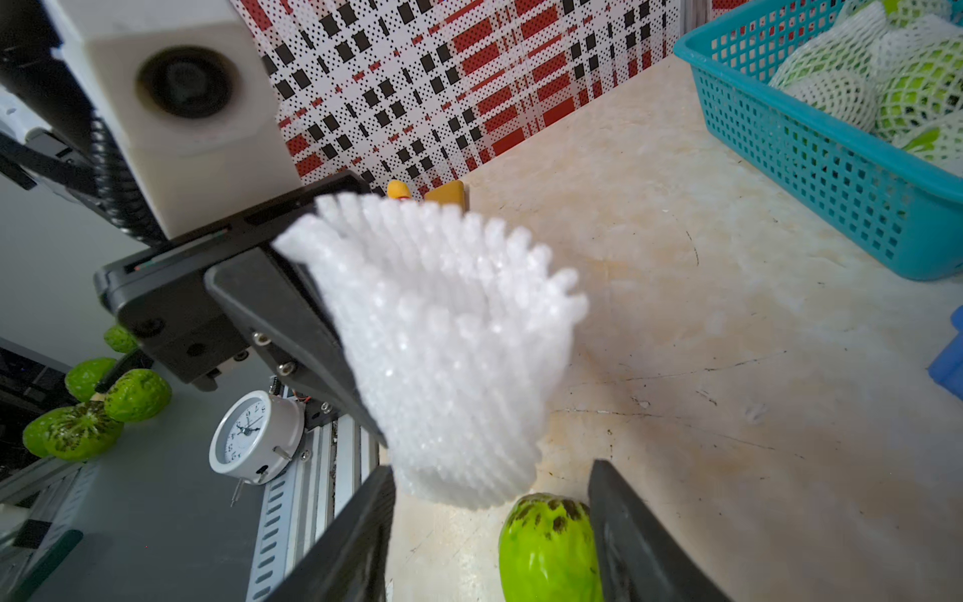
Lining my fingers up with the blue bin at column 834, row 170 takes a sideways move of 27.6 cm right.
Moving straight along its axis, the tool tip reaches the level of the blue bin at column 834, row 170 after 22.0 cm.
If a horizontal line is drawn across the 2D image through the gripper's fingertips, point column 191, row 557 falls below it.
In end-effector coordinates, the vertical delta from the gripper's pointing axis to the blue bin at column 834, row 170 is 5.2 cm up.
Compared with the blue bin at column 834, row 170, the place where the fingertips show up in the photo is lower.
